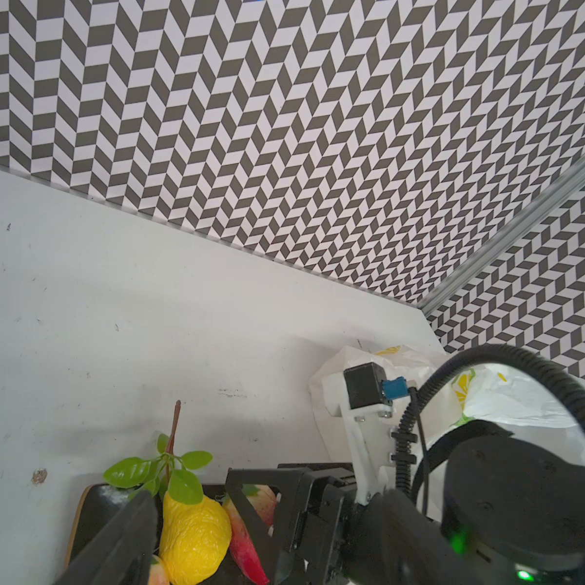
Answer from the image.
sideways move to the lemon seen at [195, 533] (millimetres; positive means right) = -46
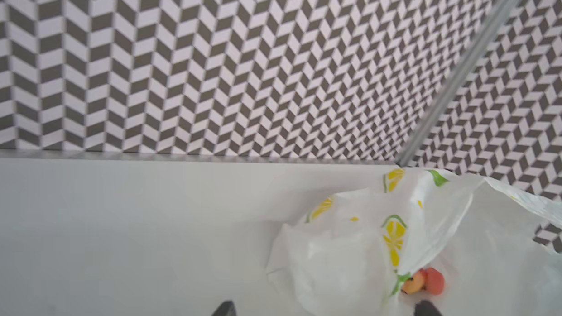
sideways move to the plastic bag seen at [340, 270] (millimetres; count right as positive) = 32
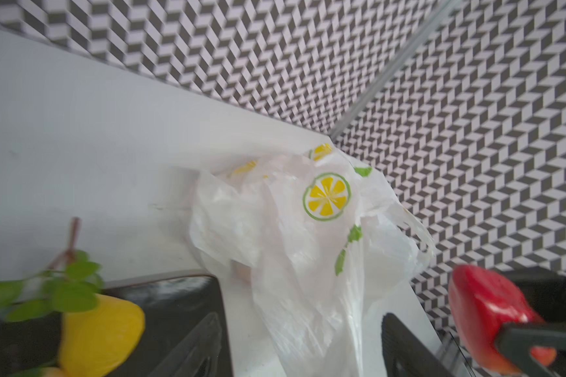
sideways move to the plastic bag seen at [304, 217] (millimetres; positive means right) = 16
